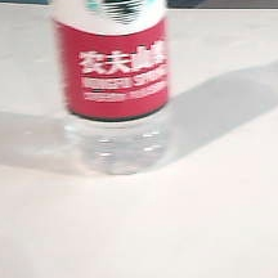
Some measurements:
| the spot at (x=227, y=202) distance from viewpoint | 31 cm. |
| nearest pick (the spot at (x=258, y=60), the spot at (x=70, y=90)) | The spot at (x=70, y=90). |
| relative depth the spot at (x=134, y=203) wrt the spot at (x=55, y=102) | -12 cm. |
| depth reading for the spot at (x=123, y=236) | 29 cm. |
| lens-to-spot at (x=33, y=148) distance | 38 cm. |
